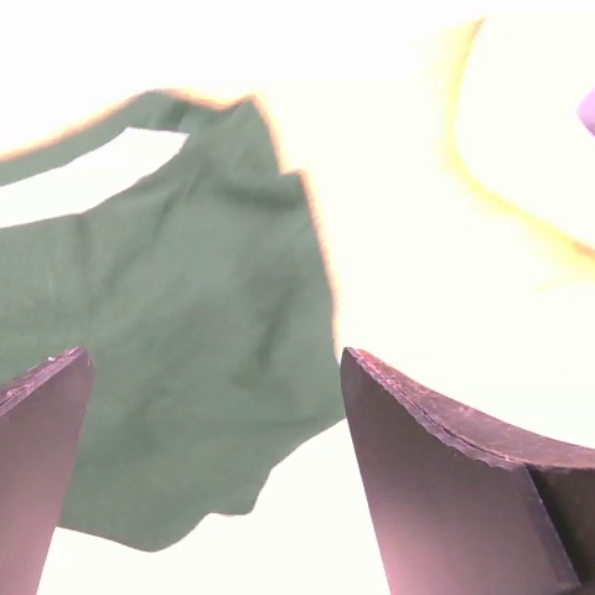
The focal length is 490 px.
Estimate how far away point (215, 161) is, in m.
0.357
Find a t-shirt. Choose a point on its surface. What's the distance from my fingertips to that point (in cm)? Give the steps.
Where the fingertips would meet: pixel (214, 357), depth ≈ 14.9 cm
T-shirt: pixel (187, 279), depth ≈ 33.2 cm
Forward = object depth - fingertip depth = 33.2 - 14.9 = 18.3 cm
Right of the fingertips ≈ -2.6 cm
Down from the fingertips ≈ -3.3 cm
Total distance = √(forward² + right² + down²) = √(18.3² + (-2.6)² + (-3.3)²) = 18.8 cm
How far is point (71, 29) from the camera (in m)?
0.293
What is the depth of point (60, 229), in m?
0.316
